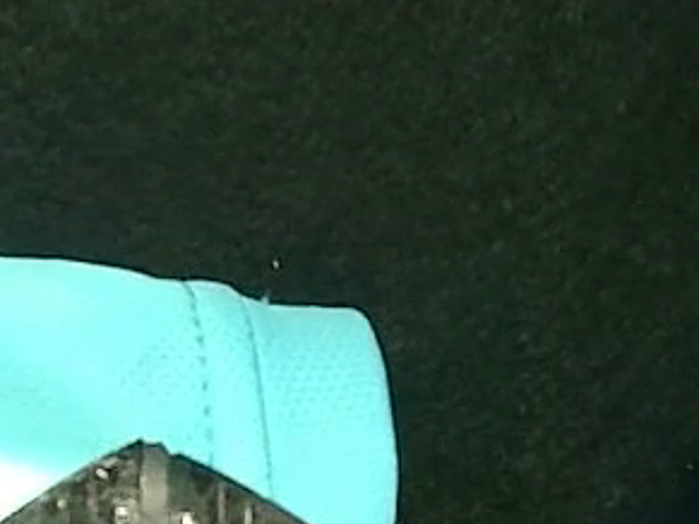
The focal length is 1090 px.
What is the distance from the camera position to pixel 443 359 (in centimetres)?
16.8

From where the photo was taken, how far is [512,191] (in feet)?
0.55

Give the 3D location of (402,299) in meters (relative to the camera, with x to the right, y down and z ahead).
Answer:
(0.008, 0.006, 0.166)

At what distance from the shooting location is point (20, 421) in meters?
0.14

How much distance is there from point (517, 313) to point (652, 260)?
21mm

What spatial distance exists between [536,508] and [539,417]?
1.4 cm

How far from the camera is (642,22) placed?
0.17m

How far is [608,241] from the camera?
0.560 ft

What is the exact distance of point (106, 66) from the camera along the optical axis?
158mm

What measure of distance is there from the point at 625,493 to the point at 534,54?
68 millimetres

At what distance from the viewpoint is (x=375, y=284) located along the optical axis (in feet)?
0.54

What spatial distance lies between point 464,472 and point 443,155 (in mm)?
48

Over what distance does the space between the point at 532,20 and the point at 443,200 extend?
29mm

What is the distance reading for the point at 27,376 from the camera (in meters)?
0.14

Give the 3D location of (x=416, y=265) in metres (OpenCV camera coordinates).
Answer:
(0.010, 0.001, 0.167)

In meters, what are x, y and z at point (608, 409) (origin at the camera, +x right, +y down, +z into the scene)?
(0.039, 0.023, 0.172)

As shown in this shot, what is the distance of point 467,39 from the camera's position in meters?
0.17
